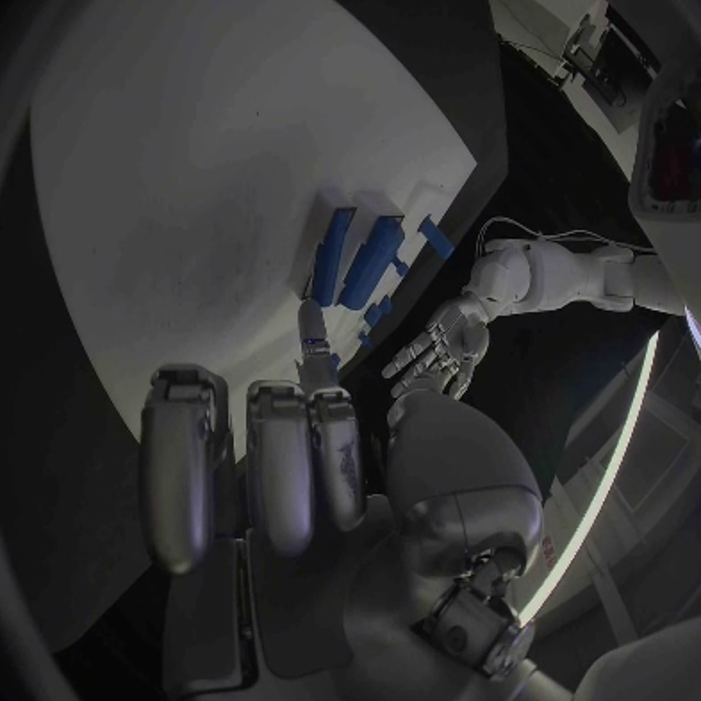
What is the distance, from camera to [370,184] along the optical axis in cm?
14.2

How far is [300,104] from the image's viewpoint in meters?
0.072

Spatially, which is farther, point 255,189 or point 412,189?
point 412,189

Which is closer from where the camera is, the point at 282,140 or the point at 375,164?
the point at 282,140

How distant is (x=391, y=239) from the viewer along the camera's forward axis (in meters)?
0.150

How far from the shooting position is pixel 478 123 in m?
0.186

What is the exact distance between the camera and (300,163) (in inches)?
3.68

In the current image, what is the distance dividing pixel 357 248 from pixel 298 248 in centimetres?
4.0

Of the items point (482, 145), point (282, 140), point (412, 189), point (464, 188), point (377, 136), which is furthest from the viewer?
point (464, 188)

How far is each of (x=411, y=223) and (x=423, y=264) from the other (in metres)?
0.240

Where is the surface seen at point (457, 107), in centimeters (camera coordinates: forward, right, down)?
(14.2, 8.1, -15.5)

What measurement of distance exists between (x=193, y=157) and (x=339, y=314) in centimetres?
21.4

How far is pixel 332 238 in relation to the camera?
126 mm

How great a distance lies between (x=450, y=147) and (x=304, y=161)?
162mm

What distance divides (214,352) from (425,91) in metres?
0.179

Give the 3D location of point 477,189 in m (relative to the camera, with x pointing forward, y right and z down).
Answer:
(0.370, 0.230, -0.241)

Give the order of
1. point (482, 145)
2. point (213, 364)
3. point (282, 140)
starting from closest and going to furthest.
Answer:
1. point (282, 140)
2. point (213, 364)
3. point (482, 145)

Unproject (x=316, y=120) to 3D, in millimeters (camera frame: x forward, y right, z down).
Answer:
(82, -15, -76)

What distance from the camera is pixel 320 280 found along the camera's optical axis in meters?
0.140

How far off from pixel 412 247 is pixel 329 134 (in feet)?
0.733

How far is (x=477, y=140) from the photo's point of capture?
0.211 m

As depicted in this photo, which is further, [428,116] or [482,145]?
[482,145]

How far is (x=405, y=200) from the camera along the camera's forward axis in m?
0.192
